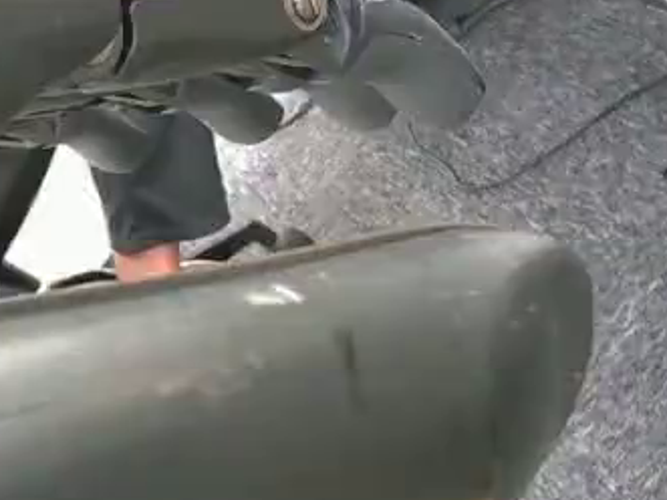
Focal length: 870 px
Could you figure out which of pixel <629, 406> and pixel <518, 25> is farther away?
pixel <518, 25>
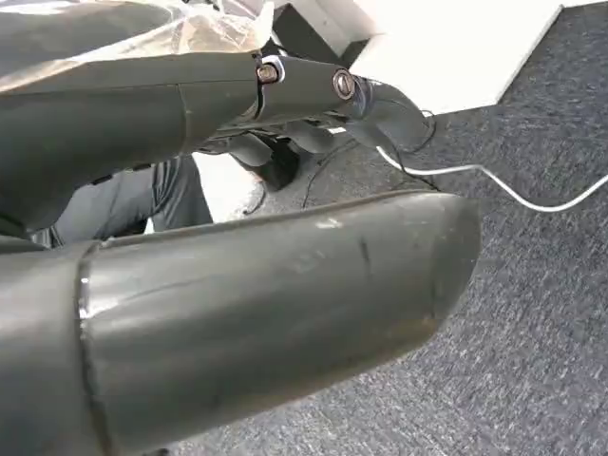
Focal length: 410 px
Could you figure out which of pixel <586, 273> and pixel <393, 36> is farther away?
pixel <393, 36>
